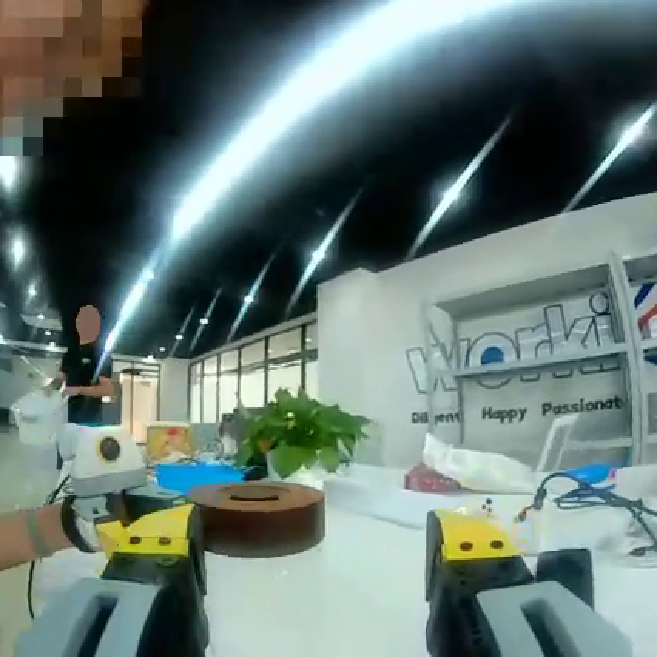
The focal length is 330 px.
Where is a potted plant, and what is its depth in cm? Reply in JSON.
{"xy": [296, 429], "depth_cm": 85.0}
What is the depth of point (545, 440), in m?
2.115
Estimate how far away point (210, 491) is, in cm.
16.5
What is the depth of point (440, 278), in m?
3.029
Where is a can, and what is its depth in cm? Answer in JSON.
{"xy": [258, 517], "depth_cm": 13.3}
